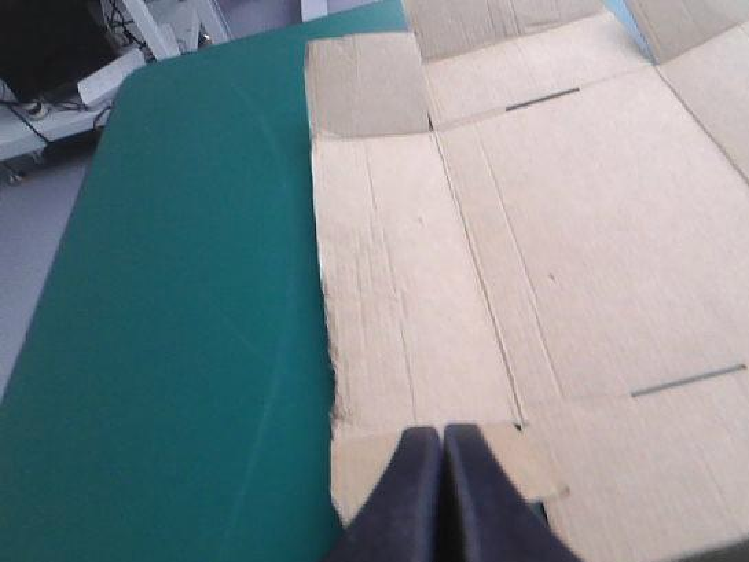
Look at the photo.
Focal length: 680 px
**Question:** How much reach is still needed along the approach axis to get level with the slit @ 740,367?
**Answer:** About 8.4 in.

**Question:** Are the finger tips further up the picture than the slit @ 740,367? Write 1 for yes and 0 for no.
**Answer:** 0.

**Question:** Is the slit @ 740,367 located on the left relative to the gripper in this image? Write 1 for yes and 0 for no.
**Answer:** 0

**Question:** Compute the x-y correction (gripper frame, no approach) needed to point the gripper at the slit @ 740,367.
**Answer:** Right 6.1 in, then down 3.4 in.

